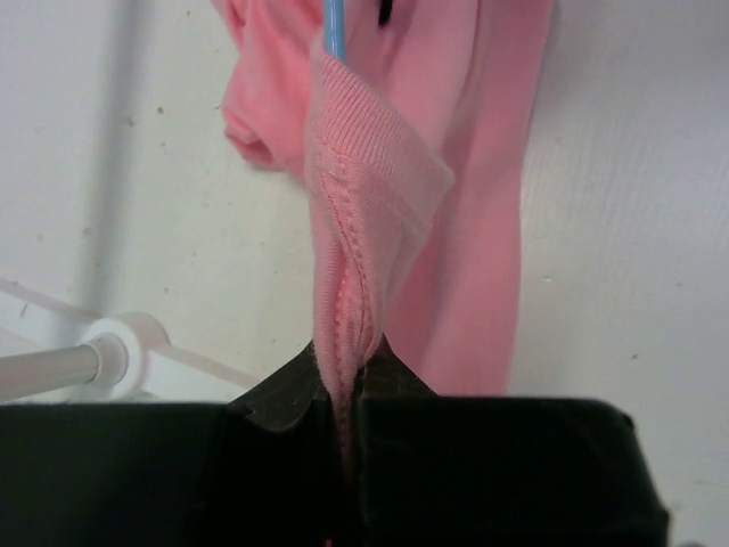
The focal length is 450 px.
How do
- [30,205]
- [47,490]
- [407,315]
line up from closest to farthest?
[47,490] < [407,315] < [30,205]

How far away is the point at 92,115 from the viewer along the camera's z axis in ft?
1.09

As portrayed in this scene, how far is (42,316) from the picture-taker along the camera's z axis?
32.1 cm

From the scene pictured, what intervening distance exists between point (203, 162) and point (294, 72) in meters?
0.10

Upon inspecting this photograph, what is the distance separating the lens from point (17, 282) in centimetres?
35.2

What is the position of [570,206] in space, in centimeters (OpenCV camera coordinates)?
(11.3, -4.1, 24.6)

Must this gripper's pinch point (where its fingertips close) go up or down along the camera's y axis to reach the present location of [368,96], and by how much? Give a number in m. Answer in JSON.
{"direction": "up", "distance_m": 0.059}

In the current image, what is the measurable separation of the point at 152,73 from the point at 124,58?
0.03 meters

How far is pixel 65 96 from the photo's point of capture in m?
0.34

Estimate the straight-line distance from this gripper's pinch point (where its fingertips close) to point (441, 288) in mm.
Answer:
123

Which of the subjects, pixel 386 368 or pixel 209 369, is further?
pixel 209 369

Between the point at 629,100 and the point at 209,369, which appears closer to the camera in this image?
the point at 629,100

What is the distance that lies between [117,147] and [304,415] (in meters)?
0.33

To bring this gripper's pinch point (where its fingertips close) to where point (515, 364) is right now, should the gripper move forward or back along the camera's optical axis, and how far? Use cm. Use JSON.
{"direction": "forward", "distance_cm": 10.5}

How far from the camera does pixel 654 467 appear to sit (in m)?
0.24

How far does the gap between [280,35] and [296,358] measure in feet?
0.74

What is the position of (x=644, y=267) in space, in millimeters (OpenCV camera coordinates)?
(149, -7, 237)

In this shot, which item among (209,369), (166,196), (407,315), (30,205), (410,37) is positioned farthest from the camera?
(30,205)

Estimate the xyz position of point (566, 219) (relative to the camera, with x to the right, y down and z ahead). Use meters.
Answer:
(0.111, -0.034, 0.247)

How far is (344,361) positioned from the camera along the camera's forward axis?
9.9 cm

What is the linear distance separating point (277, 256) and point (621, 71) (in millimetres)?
226

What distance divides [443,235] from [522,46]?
113 mm

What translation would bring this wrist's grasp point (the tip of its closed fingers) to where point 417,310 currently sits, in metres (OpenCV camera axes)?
(0.035, 0.002, 0.116)

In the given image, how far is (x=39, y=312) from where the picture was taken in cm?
32.2

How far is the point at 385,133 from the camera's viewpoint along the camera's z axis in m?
0.10

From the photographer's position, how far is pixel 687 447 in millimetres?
232
